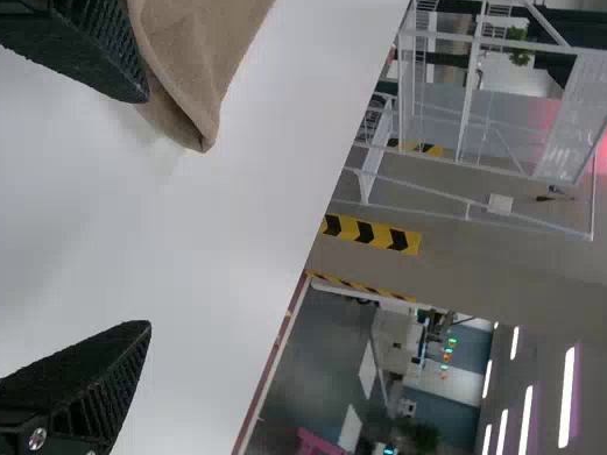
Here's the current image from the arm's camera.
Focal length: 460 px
1. Distance of the spot at (x=388, y=141) from camera < 2000 millimeters?
(a) No (b) Yes
(a) No
2. In this picture, how far from the camera is the towel near (x=200, y=38)?
(a) 321 millimeters (b) 188 millimeters (c) 110 millimeters (d) 548 millimeters
(a) 321 millimeters
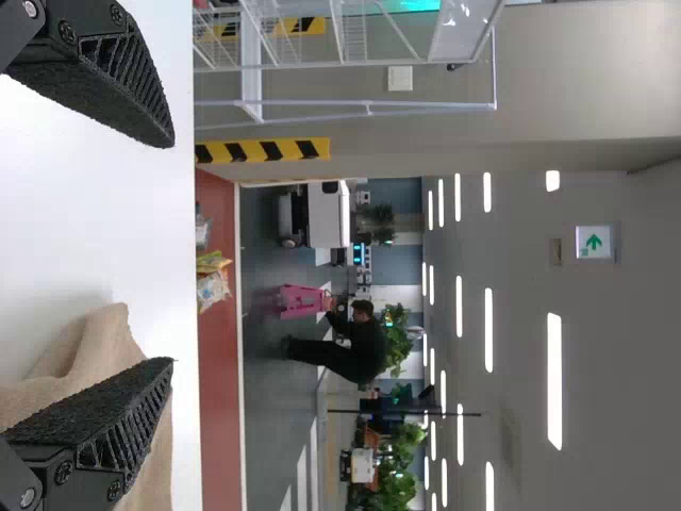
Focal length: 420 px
3. Distance of the spot at (x=182, y=463) from camera < 1100 millimeters?
(a) Yes (b) No
(a) Yes
4. In this picture, how far from the camera is the spot at (x=615, y=389)?
(a) 11540 millimeters (b) 2945 millimeters (c) 22843 millimeters (d) 5830 millimeters
(b) 2945 millimeters
